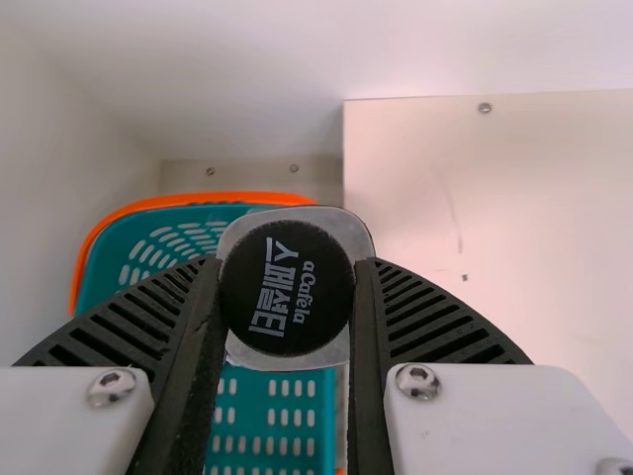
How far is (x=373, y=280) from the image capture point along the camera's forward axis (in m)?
0.110

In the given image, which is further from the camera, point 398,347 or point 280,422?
point 280,422

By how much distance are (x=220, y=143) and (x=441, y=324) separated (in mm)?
542

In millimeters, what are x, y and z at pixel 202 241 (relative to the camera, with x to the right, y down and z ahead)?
(-139, 13, 471)

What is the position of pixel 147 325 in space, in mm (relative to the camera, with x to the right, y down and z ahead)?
(-39, 22, 90)

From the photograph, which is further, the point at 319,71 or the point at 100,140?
the point at 100,140

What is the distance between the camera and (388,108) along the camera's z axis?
46.8 centimetres

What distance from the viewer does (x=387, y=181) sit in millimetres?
442

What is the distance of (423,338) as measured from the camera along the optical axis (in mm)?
86

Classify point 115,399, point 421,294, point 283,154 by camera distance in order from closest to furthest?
point 115,399, point 421,294, point 283,154

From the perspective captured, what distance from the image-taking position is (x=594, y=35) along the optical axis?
0.375m

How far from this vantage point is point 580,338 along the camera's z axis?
0.377 m

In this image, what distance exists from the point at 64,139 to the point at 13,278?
0.168 metres

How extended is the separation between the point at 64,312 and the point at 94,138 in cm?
22.2

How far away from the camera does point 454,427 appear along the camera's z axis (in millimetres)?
59

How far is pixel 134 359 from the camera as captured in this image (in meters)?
0.078

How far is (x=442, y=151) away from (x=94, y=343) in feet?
1.401

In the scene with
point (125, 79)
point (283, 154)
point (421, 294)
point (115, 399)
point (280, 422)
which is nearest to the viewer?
point (115, 399)

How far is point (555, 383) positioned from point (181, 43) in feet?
1.426

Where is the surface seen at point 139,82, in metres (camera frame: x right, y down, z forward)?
(-0.208, -0.175, 0.452)

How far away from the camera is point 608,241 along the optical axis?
1.312 feet

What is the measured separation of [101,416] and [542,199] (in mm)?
461

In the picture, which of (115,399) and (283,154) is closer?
(115,399)
